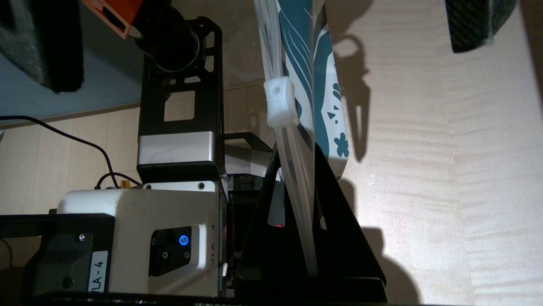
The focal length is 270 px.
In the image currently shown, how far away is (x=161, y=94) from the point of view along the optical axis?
51.8 centimetres

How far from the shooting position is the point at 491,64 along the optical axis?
26.4 centimetres

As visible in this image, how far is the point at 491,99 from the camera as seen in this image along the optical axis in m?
0.257

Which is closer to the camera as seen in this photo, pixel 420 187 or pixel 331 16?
pixel 420 187

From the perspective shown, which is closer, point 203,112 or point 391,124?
point 391,124

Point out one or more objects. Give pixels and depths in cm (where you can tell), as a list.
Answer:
- strip [296,191]
- small white slider [280,102]: 6.5 cm

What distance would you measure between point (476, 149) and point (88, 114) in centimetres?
158.7

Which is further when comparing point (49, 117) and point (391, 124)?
point (49, 117)

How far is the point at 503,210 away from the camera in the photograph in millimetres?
237

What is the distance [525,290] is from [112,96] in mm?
1388

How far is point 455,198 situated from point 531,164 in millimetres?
70

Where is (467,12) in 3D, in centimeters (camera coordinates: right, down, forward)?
(4.7, -3.3, 6.5)

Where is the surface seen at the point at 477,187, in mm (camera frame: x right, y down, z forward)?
(185, 31, 245)

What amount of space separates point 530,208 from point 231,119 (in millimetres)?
1034

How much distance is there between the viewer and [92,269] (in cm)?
20.2

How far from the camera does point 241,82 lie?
119.9 cm

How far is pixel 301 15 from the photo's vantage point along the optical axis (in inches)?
3.60

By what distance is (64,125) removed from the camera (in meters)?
1.397
